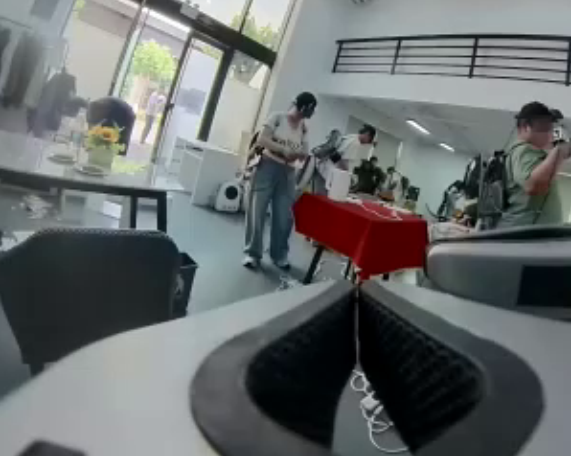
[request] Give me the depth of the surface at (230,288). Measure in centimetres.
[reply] 219.0 cm
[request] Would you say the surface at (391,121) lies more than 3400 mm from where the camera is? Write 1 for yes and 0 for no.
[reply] 1
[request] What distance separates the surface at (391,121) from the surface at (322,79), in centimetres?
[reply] 216.4 cm
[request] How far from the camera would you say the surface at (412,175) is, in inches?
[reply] 297.3 in
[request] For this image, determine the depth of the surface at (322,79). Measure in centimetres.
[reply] 570.8 cm
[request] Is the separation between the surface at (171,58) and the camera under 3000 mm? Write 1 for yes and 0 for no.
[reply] 0
